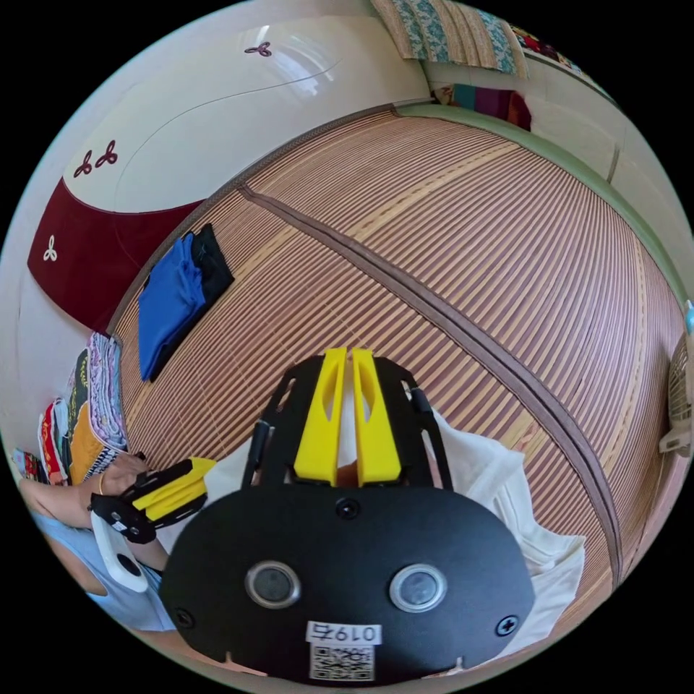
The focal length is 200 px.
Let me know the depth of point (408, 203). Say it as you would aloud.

two hundred eighty-nine millimetres

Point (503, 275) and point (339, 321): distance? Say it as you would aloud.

two hundred twenty-three millimetres

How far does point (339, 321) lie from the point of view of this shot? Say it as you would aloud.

two hundred fifty-two millimetres

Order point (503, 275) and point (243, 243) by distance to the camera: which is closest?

point (503, 275)

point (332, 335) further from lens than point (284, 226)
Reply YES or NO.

NO

